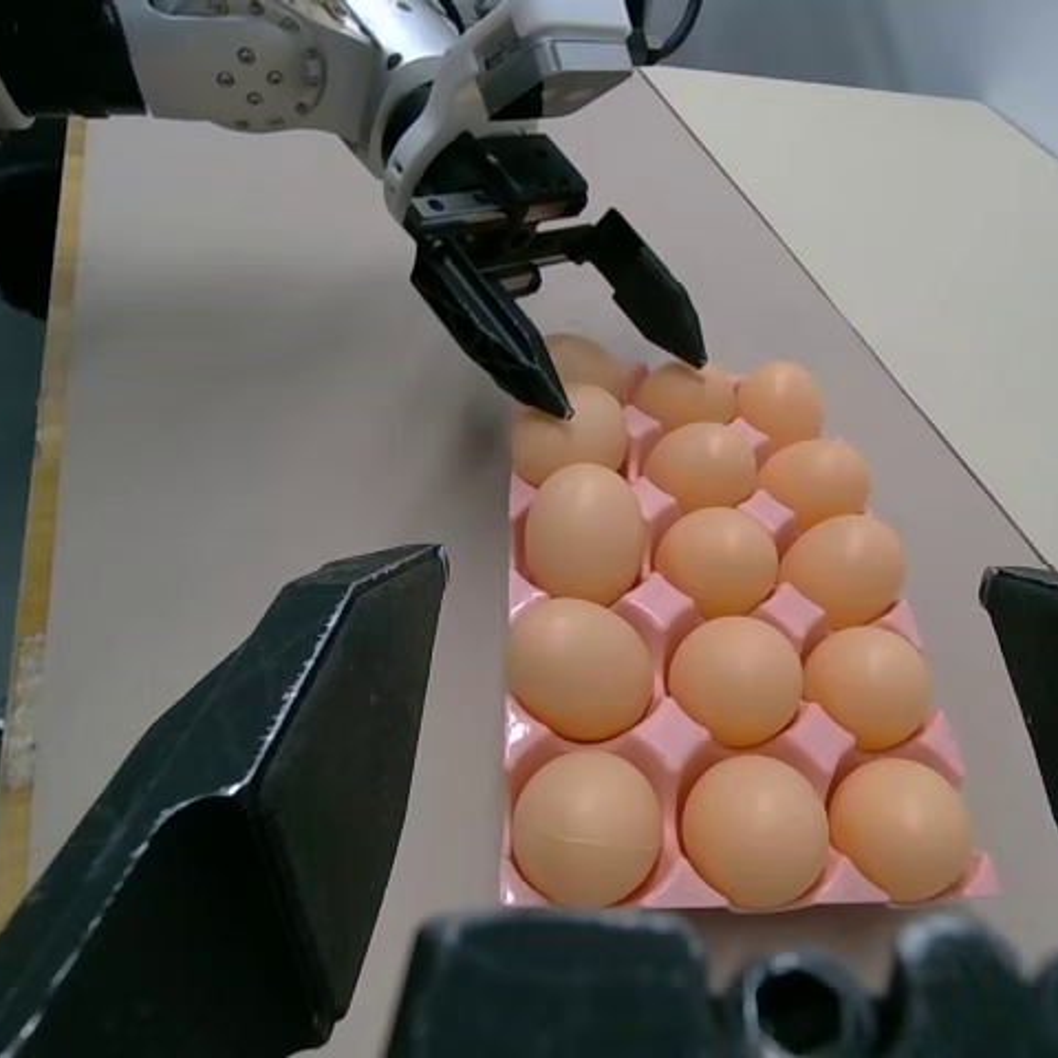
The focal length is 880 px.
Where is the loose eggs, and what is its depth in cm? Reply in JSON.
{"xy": [717, 664], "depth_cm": 25.5}
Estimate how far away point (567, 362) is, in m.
0.344
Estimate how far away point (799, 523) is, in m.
0.328
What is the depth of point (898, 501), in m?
0.390
